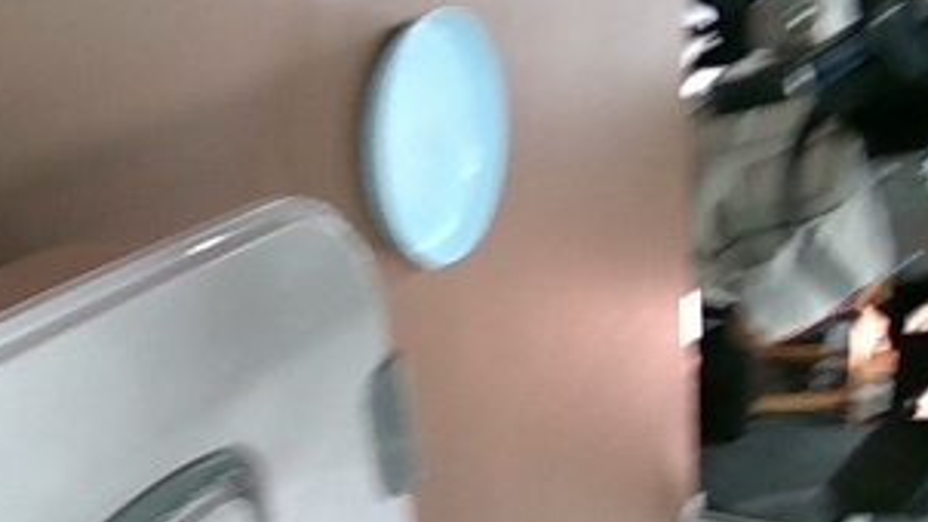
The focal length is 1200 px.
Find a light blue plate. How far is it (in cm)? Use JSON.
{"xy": [437, 102], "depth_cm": 86.3}
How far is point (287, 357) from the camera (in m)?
0.464
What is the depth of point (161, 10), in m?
0.620
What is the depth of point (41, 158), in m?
0.556
